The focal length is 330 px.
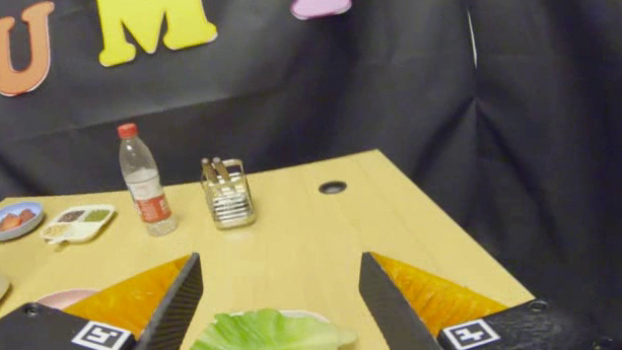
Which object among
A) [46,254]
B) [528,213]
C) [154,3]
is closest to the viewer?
[46,254]

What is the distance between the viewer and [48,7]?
0.61 meters

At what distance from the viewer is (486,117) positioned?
0.87 metres

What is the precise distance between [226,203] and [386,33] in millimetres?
687

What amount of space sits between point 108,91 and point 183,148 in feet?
0.95

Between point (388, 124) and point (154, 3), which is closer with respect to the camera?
point (154, 3)

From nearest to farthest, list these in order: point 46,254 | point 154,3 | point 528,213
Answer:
point 46,254 < point 154,3 < point 528,213

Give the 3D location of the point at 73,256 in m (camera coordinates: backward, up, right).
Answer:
(-0.458, -0.198, -0.414)

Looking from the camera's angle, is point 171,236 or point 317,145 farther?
point 317,145

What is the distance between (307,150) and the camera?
3.105 feet

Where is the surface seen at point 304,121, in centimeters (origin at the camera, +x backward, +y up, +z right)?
(-90.8, 17.2, -1.7)

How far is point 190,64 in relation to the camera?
2.561 feet

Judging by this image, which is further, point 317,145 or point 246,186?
point 317,145

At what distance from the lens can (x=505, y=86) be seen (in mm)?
753

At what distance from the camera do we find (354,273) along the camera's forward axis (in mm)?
405

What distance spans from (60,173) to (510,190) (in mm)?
1367

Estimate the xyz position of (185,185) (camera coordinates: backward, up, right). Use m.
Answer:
(-0.747, -0.037, -0.298)

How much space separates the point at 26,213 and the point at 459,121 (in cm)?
123.7

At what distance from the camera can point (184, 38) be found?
0.75 meters

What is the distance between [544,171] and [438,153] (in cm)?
36.3

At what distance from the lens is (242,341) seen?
26.8 centimetres

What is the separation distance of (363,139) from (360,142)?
1.4 cm

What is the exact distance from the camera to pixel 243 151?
2.969 feet
